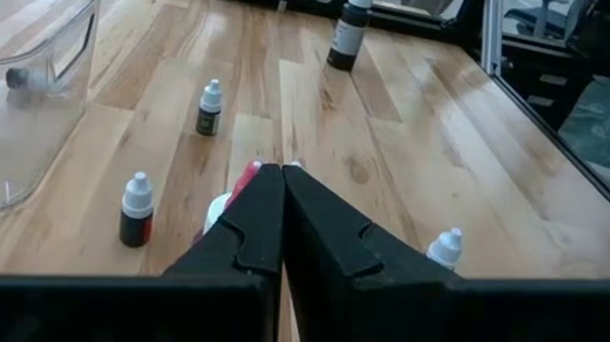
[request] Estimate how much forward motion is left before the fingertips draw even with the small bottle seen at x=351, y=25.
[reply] 43.5 cm
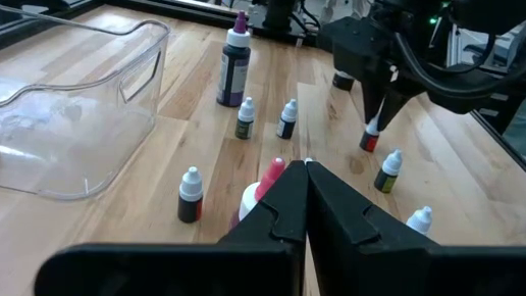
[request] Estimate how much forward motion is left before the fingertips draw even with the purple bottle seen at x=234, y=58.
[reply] 30.3 cm
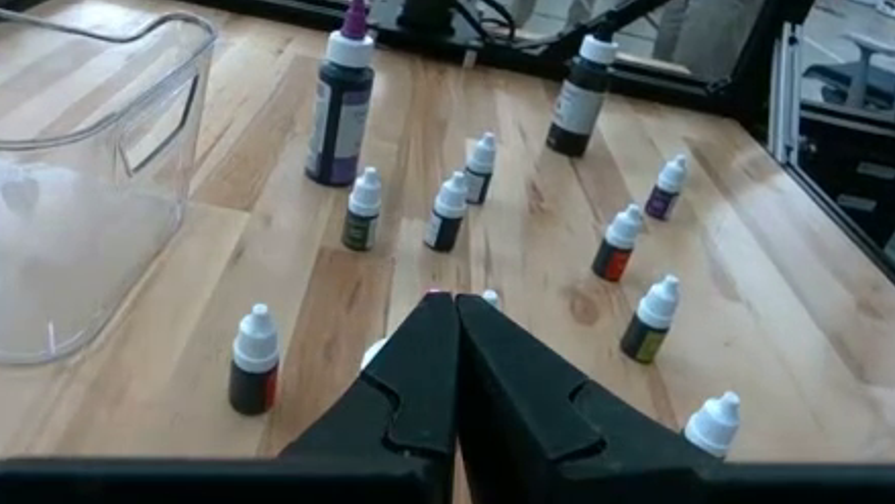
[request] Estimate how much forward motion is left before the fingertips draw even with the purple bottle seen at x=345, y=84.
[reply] 30.4 cm
